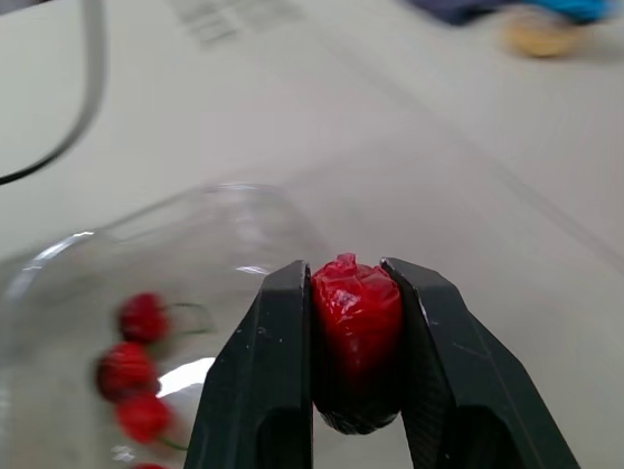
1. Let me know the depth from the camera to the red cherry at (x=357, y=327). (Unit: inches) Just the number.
2.9
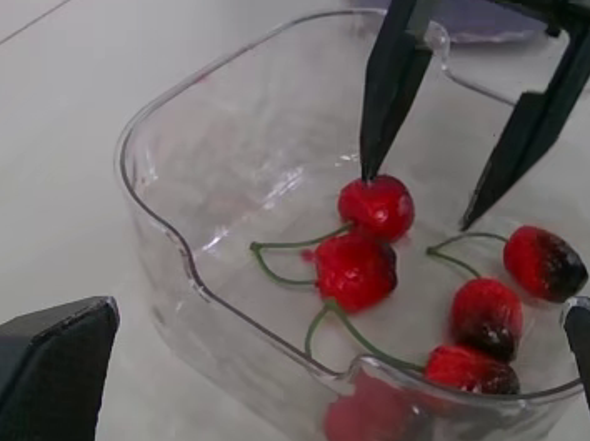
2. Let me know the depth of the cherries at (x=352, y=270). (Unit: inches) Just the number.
9.4
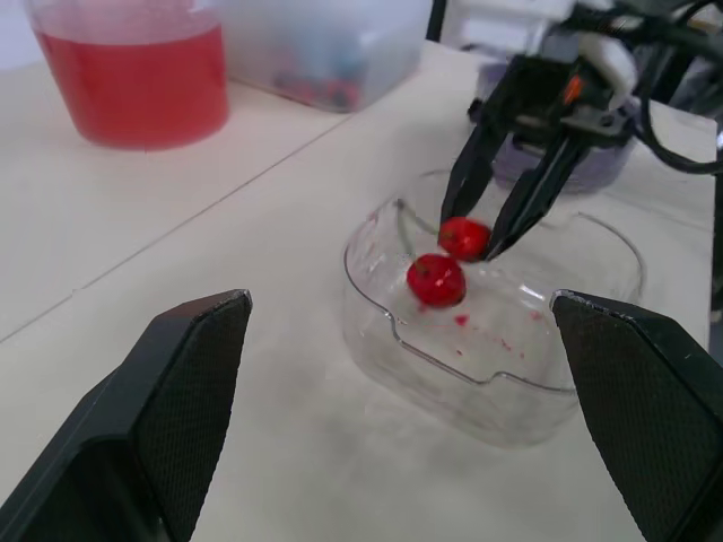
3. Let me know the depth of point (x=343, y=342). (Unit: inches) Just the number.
11.3
